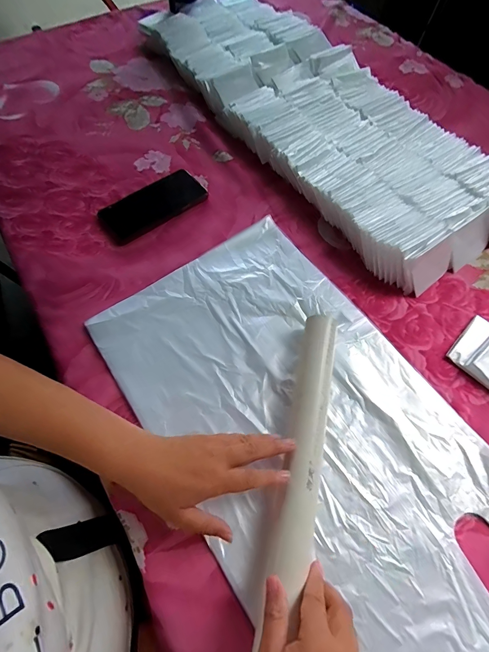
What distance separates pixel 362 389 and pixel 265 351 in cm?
12.4

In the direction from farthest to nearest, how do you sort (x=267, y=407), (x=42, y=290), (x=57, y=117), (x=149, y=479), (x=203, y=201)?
(x=57, y=117)
(x=203, y=201)
(x=42, y=290)
(x=267, y=407)
(x=149, y=479)

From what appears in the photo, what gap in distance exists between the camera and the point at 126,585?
355mm

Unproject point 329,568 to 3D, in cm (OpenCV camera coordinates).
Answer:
(8.2, 23.6, 32.4)

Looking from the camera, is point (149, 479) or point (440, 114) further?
point (440, 114)

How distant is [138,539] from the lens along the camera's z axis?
33.7 centimetres

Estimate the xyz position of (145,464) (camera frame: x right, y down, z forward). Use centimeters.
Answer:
(-9.1, 12.6, 30.4)

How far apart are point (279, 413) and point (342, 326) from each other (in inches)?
5.54

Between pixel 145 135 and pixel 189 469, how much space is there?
1.853 ft

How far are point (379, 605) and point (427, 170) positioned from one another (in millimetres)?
556

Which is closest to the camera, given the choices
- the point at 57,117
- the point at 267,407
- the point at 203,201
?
the point at 267,407

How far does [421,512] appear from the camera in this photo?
34.6 cm

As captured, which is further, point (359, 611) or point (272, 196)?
point (272, 196)

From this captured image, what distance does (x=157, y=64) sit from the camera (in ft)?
2.015

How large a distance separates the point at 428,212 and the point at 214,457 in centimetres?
42.9

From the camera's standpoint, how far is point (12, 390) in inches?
11.71

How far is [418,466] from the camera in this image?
365mm

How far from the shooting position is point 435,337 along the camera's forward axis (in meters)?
0.437

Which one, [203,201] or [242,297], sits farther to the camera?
[203,201]

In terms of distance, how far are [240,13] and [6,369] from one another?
775mm

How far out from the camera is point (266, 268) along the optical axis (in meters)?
0.479

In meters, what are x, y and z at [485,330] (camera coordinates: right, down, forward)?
(0.315, 0.006, 0.434)

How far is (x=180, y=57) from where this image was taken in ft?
2.018
